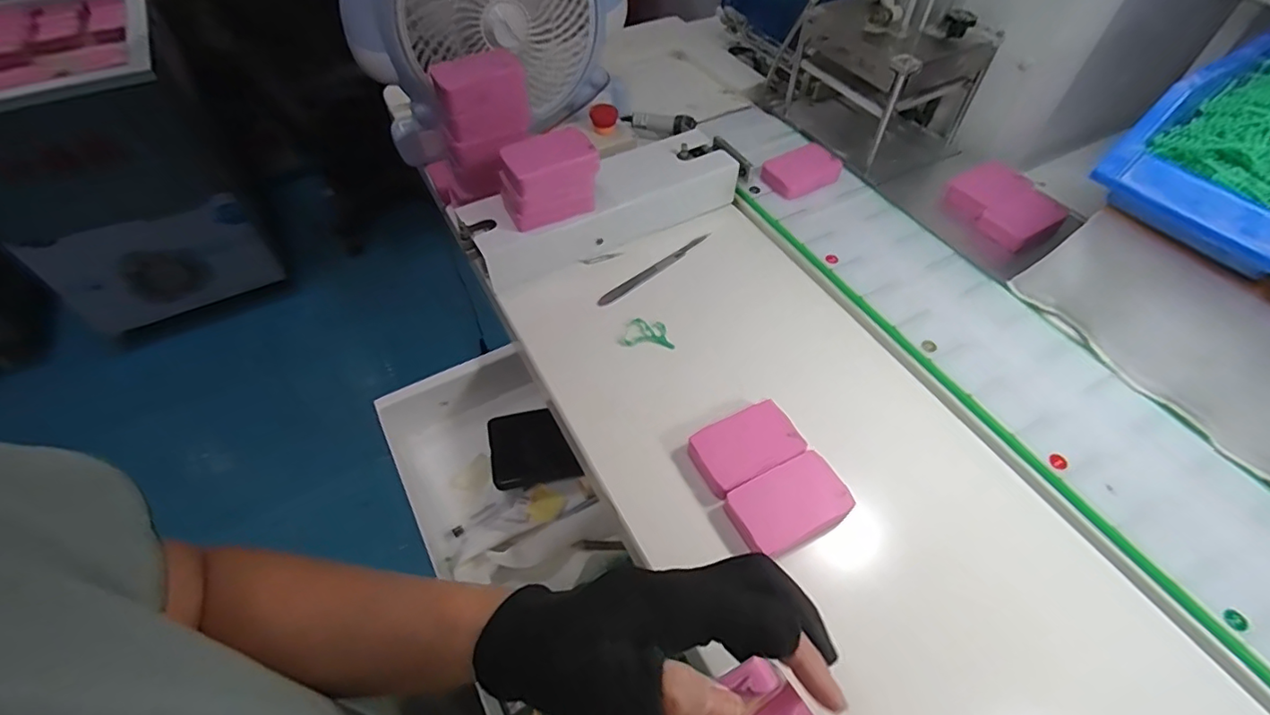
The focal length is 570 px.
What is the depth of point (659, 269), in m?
0.51
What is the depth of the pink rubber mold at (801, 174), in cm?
57.0
